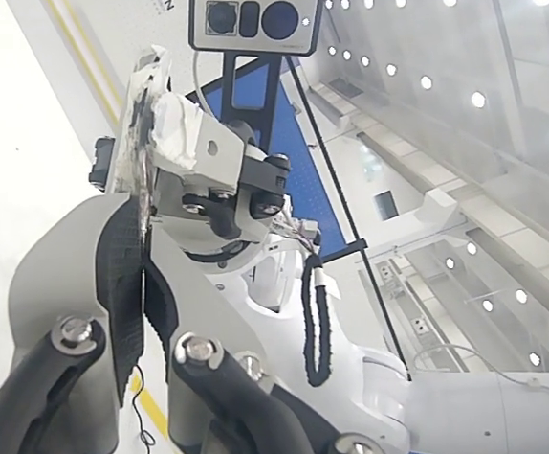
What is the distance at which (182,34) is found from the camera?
2798 millimetres

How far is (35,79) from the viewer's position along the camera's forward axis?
1.712 feet

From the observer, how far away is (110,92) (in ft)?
9.608

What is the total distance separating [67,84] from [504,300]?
276.69 inches

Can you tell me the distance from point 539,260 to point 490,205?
1.080 metres

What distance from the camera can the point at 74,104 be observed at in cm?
242.6

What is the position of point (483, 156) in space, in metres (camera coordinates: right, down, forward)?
(3.185, -1.092, 8.130)

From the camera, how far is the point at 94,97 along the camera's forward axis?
2.777m

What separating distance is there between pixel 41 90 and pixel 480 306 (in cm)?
797.6

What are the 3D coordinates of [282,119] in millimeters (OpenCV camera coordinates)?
(48, -700, 3105)

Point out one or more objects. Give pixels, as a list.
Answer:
- key (146, 207)
- lock (143, 161)

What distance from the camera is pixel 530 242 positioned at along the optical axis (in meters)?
7.388

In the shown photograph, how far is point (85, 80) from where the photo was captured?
2.721 m

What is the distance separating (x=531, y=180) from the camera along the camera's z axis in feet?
25.289
